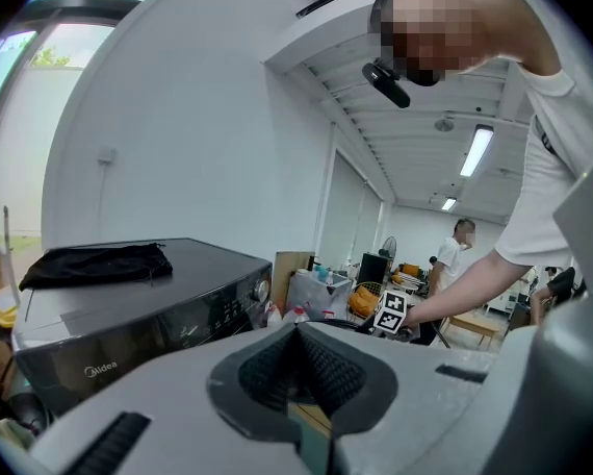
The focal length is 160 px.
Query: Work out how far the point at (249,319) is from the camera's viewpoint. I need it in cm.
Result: 39.3cm
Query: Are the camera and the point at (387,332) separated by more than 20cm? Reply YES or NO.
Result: YES
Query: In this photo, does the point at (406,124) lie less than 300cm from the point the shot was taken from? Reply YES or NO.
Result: YES
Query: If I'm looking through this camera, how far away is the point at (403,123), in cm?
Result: 164.7cm
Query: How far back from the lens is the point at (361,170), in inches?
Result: 116.2in
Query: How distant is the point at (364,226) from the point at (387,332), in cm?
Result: 385.3cm
